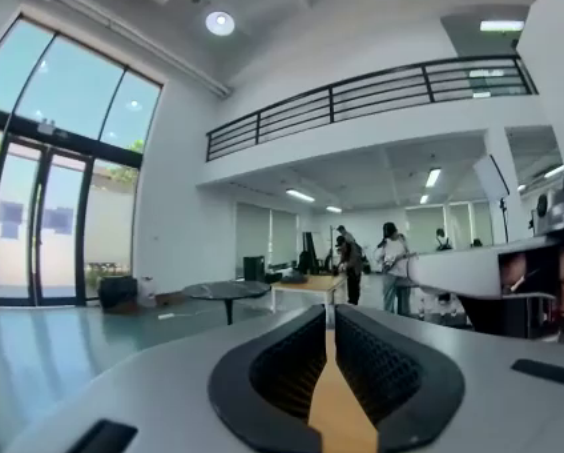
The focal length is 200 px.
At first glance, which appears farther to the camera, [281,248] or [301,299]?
[281,248]

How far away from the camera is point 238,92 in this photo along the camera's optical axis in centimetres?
398.2

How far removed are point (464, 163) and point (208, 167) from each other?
4998 millimetres

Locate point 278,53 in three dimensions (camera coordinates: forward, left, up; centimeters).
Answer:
(333.0, 24.5, 345.2)

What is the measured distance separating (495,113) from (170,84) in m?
5.503

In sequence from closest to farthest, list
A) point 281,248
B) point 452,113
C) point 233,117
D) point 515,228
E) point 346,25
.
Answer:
point 515,228 < point 452,113 < point 346,25 < point 233,117 < point 281,248

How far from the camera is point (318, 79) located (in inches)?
111.76

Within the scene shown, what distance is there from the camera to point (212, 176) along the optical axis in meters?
3.913

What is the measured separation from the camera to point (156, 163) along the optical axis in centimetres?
353.9

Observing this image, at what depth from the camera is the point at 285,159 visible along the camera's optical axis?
9.514 ft

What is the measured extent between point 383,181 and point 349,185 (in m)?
0.828

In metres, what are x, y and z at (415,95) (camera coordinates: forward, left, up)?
(1.932, -1.672, 1.742)

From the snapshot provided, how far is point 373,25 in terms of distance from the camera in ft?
7.381

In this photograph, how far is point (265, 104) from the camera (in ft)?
11.458

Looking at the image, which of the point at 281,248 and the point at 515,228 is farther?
the point at 281,248

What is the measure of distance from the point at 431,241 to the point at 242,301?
5664 mm

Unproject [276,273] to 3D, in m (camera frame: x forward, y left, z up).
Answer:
(5.817, 0.190, -1.353)

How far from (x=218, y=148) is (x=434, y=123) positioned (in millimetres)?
3913

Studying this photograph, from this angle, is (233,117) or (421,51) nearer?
(421,51)

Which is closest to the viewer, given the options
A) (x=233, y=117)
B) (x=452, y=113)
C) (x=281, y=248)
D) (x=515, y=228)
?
(x=515, y=228)

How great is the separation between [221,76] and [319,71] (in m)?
2.732

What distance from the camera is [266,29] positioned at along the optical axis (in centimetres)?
341.2

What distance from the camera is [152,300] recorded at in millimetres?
3145
